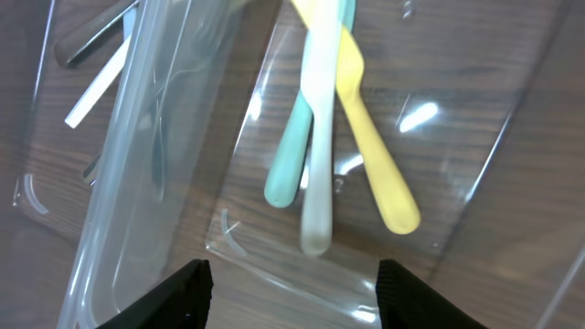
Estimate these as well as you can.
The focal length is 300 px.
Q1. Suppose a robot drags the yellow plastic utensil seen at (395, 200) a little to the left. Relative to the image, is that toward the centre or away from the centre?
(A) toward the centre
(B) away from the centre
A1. (A)

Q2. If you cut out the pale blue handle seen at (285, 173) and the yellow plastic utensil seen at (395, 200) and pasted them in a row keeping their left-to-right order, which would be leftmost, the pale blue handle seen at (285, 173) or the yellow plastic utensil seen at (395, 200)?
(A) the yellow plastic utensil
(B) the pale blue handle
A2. (B)

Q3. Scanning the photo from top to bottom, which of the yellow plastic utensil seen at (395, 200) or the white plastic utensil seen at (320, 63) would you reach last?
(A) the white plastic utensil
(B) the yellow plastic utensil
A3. (B)

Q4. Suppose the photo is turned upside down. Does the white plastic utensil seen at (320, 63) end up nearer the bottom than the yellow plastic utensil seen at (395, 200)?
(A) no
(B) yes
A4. (B)

